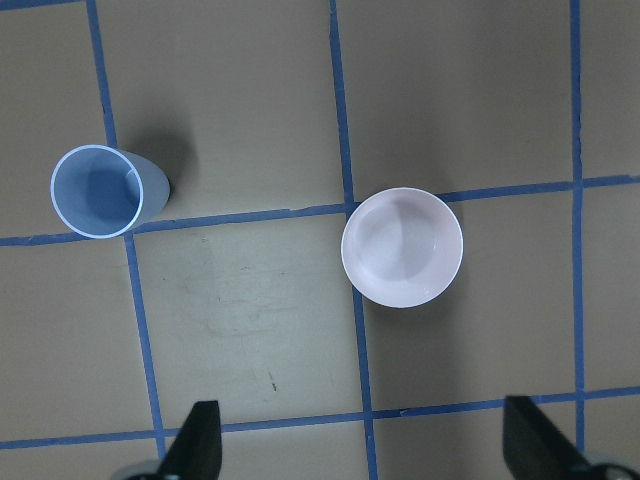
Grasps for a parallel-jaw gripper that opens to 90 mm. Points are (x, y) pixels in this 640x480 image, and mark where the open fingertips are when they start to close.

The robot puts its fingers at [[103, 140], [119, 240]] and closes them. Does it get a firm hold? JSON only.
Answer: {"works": true}

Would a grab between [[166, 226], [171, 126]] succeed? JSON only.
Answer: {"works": false, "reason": "slips"}

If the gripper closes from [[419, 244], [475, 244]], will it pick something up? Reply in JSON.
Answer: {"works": true}

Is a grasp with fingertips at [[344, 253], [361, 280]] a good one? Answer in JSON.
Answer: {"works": false, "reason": "too_narrow"}

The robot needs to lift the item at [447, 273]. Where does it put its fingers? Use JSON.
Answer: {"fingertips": [[408, 228], [469, 227]]}

